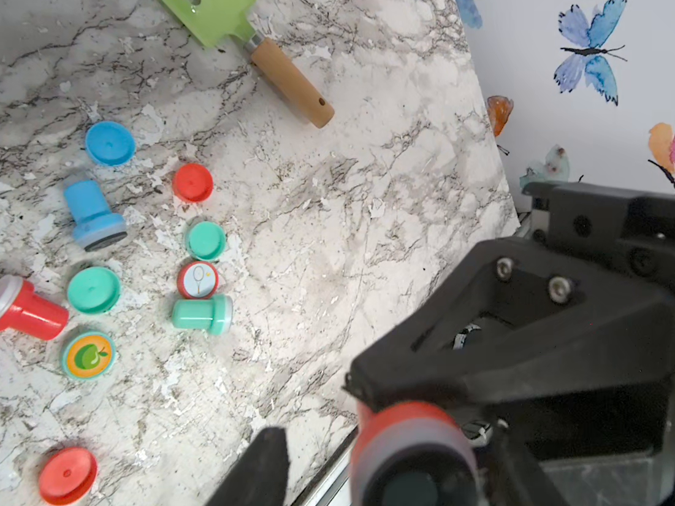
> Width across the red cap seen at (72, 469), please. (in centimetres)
2.7 centimetres or so.
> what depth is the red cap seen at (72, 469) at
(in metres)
It's about 0.233 metres away.
